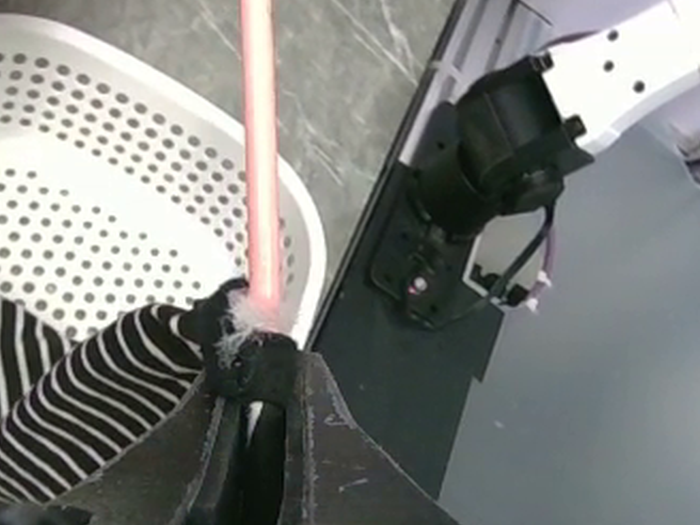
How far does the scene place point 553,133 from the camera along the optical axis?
0.516 metres

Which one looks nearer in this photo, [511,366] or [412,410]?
[412,410]

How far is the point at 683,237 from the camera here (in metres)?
0.808

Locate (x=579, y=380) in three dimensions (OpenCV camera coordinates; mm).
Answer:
(178, 92, 657)

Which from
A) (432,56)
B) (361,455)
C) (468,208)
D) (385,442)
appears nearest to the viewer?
(361,455)

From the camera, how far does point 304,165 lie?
1.993 feet

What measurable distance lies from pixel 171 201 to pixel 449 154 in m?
0.202

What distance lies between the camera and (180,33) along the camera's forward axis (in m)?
0.599

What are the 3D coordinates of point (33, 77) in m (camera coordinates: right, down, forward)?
(-0.178, -0.103, 0.460)

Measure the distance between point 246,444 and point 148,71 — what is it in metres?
0.395

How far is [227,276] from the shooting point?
52.6 cm

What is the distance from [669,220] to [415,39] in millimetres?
300

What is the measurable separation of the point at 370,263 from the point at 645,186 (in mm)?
354

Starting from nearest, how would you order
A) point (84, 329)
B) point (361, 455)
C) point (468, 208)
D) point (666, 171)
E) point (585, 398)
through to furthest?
point (361, 455), point (84, 329), point (468, 208), point (585, 398), point (666, 171)

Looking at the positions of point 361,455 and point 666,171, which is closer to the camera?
point 361,455

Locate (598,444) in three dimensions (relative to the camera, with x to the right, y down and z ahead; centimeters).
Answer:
(18.8, 13.8, 63.9)

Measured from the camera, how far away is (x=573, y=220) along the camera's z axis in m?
0.731

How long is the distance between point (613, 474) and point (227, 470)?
599 millimetres

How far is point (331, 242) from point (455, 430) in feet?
0.508

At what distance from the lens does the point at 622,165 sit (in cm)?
80.6

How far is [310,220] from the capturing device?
474mm

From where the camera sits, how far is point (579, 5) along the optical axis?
0.817 m
